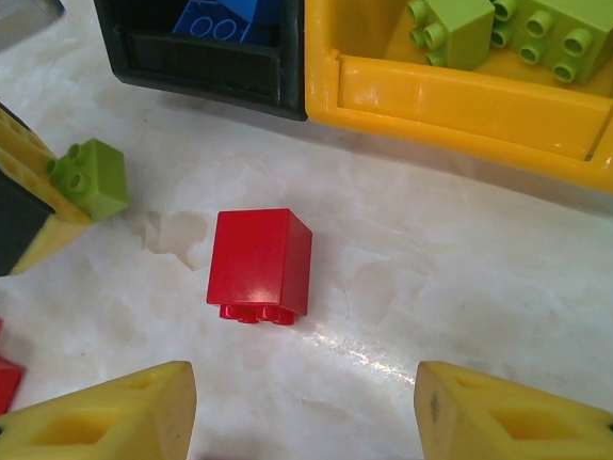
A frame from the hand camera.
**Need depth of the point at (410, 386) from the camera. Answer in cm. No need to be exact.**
It's 16 cm away.

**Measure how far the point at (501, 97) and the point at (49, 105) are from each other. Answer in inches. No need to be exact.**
Estimated: 11 in.

